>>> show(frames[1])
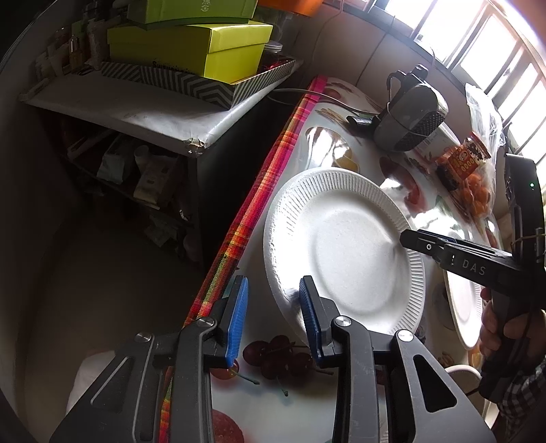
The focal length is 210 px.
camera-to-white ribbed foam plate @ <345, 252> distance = 16.3 cm
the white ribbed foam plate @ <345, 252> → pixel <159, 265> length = 72.1 cm
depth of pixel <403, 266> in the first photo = 17.5 cm
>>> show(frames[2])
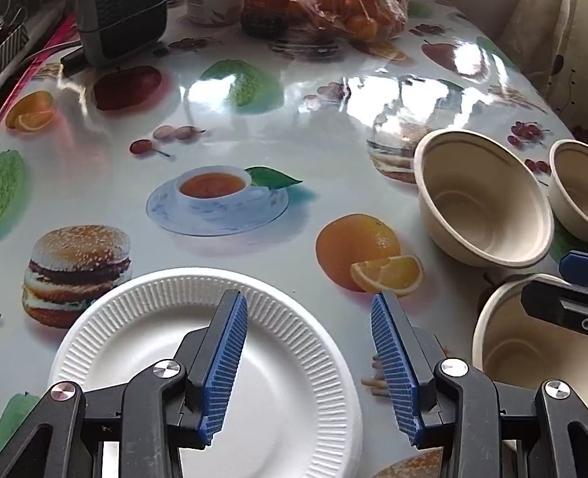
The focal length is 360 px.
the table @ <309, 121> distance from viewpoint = 33.0 cm
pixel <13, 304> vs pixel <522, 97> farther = pixel <522, 97>
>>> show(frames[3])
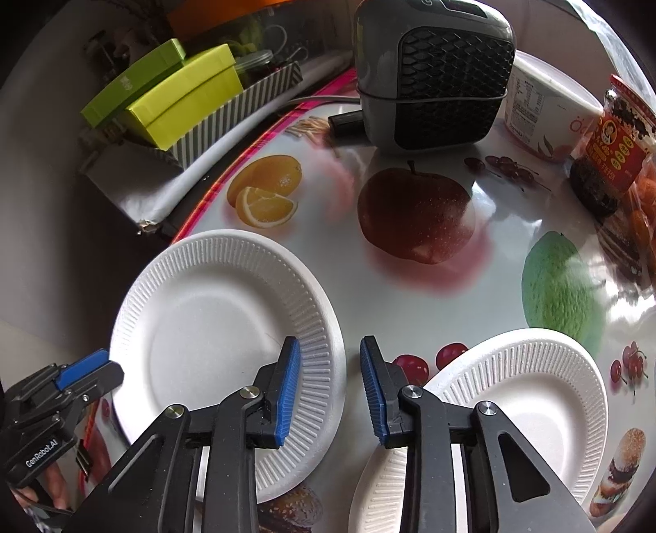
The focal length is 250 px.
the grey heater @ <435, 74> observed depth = 10.1 cm
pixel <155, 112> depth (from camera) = 19.5 cm
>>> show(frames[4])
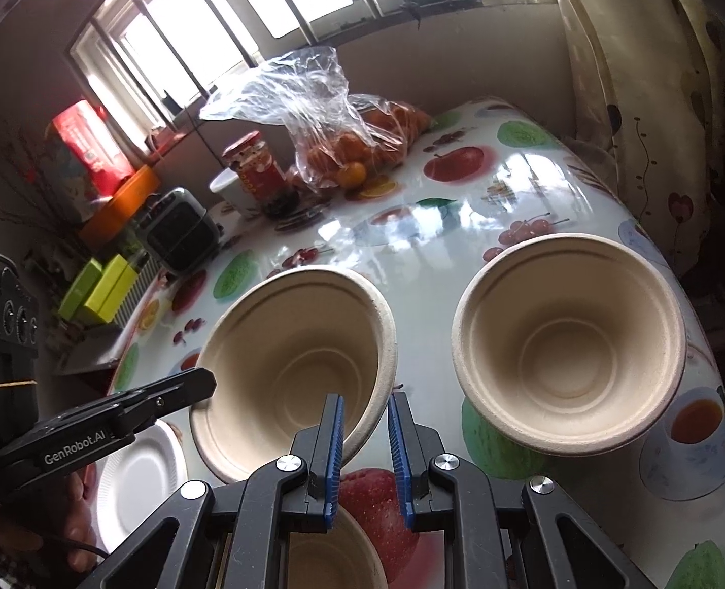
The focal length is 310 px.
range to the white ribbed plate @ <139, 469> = 23.9 cm
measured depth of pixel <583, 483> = 11.4 cm
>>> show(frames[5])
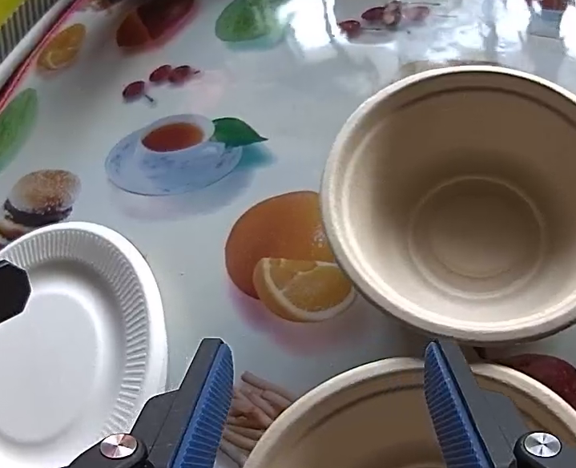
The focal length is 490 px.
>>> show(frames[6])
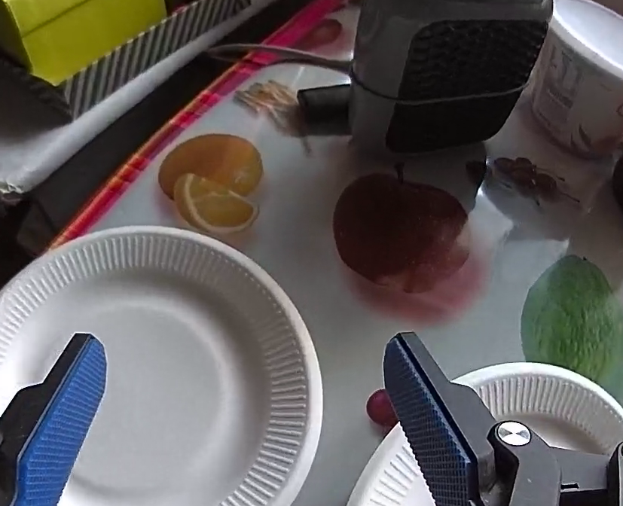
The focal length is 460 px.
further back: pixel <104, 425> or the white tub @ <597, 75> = the white tub @ <597, 75>
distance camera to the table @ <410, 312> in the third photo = 13.2 cm
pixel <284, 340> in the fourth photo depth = 19.3 cm
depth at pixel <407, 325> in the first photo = 13.8 cm
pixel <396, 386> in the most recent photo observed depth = 11.1 cm
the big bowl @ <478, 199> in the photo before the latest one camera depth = 22.8 cm
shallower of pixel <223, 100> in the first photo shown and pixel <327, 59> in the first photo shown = pixel <223, 100> in the first photo shown
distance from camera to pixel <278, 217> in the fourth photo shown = 46.7 cm
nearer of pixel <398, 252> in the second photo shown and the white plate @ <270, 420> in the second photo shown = the white plate @ <270, 420> in the second photo shown
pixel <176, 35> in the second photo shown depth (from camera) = 40.2 cm
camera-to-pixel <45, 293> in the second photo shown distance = 21.6 cm
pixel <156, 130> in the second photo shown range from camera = 30.5 cm
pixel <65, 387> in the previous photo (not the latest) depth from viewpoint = 24.2 cm
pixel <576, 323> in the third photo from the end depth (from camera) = 16.9 cm
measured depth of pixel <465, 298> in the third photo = 12.9 cm
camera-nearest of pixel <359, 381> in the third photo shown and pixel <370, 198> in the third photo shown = pixel <359, 381> in the third photo shown
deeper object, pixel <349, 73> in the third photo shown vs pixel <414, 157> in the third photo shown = pixel <349, 73> in the third photo shown
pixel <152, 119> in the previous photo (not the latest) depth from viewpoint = 34.5 cm
